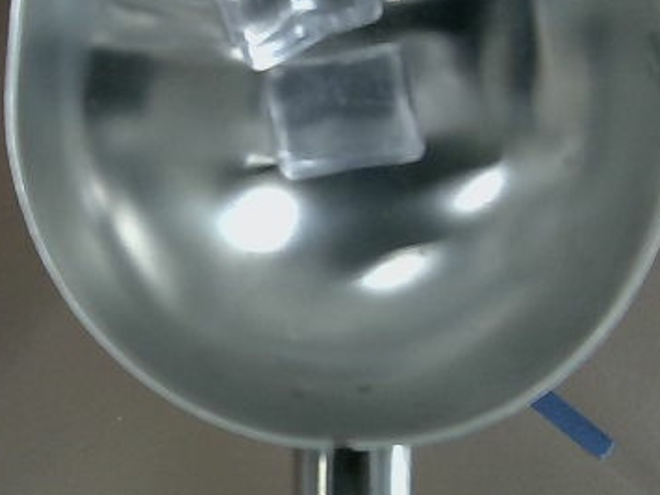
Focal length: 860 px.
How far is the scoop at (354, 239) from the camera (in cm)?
14.0
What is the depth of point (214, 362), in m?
0.132
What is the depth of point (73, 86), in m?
0.140
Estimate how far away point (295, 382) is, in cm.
12.9
